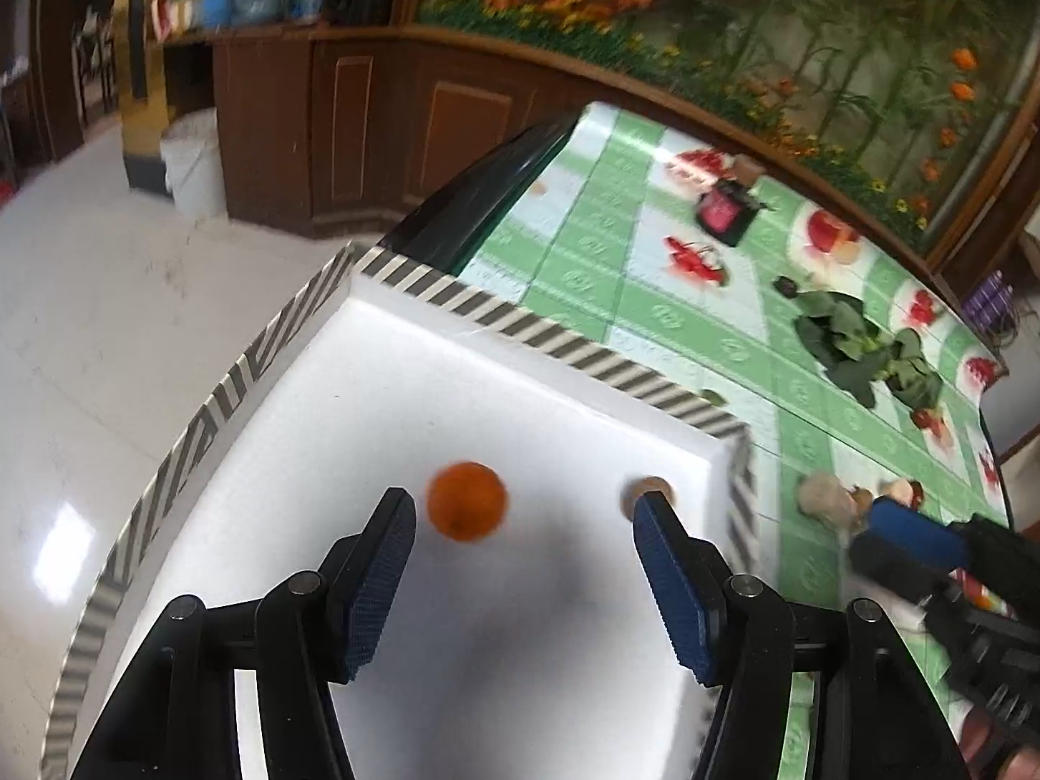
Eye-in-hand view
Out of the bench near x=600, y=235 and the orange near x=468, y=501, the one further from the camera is the bench.
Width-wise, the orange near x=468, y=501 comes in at 31 millimeters.
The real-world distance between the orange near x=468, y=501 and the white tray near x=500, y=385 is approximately 75 millimeters.
